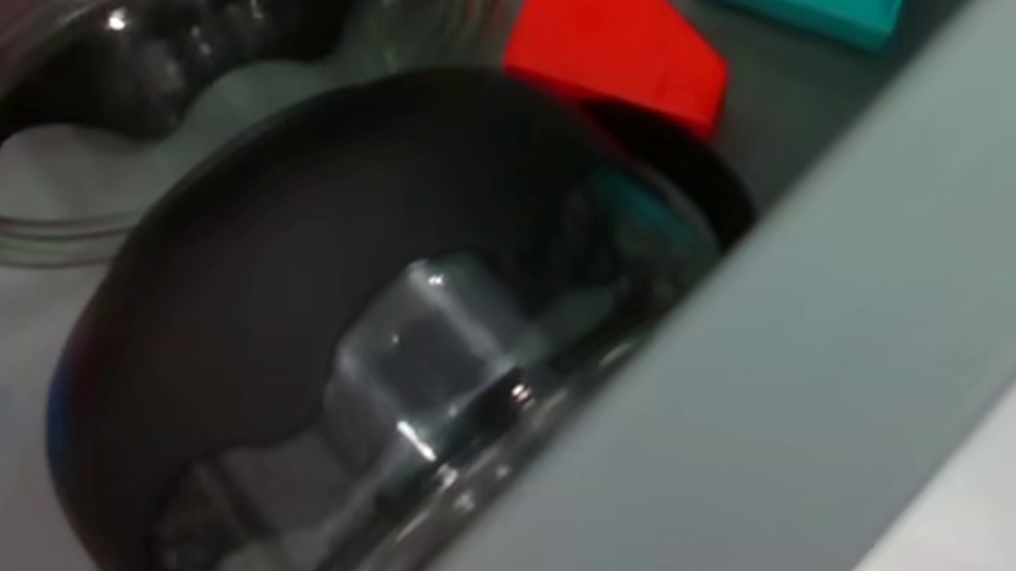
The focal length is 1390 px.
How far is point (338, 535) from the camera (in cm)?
12.8
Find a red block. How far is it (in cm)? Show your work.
Location: (599, 33)
Edges: (527, 4), (723, 60)
Span in the image = sqrt((723 - 527)**2 + (60 - 4)**2) = 204 px
Physical span ~ 3.0 cm
Distance = focal length * physical span / span in the image = 1390 * 3.0 / 204 = 20.4 cm
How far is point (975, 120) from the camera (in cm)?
5.5
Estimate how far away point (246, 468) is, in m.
0.130
